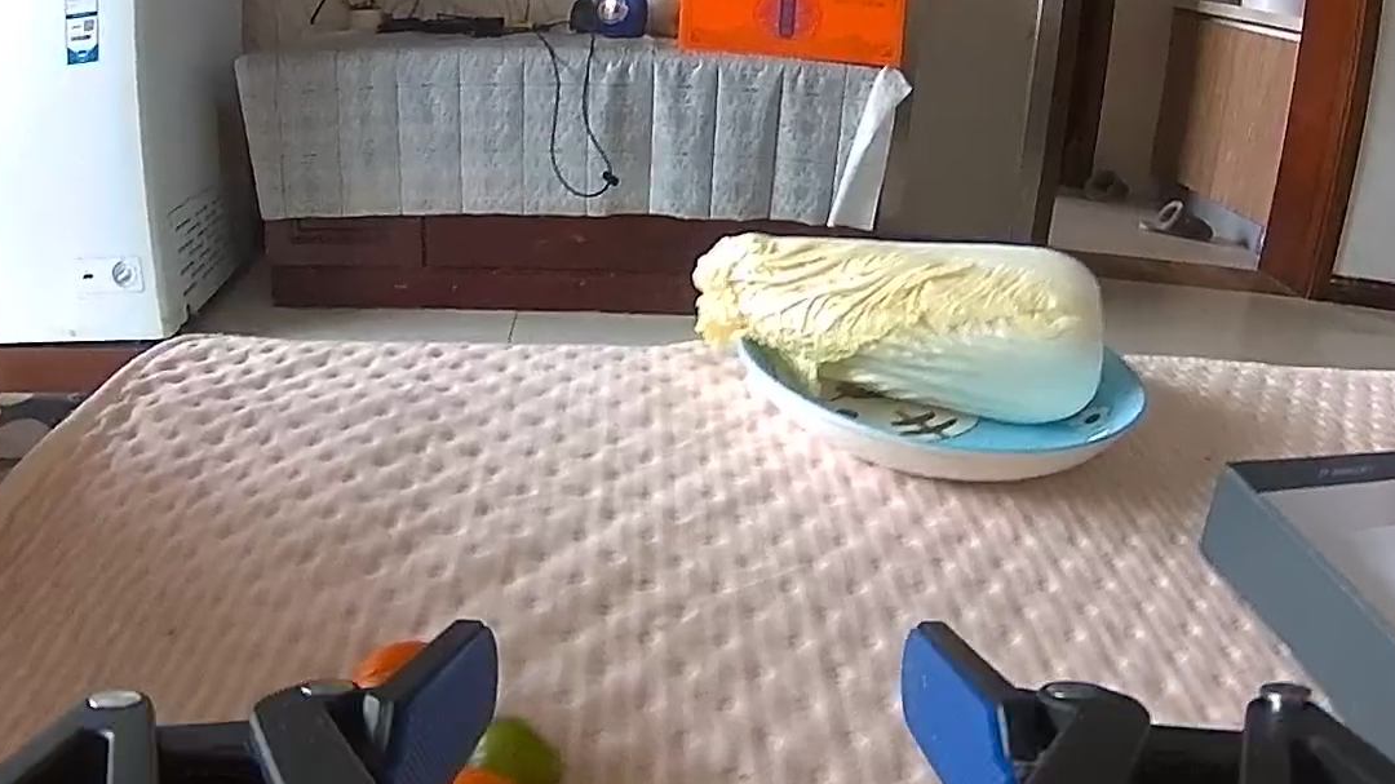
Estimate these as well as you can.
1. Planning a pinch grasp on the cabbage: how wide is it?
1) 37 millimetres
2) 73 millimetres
2
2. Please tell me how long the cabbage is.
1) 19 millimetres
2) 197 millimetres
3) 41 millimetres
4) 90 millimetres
2
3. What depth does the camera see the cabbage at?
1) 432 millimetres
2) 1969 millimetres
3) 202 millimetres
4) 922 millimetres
1
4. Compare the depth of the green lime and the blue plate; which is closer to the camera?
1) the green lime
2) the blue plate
1
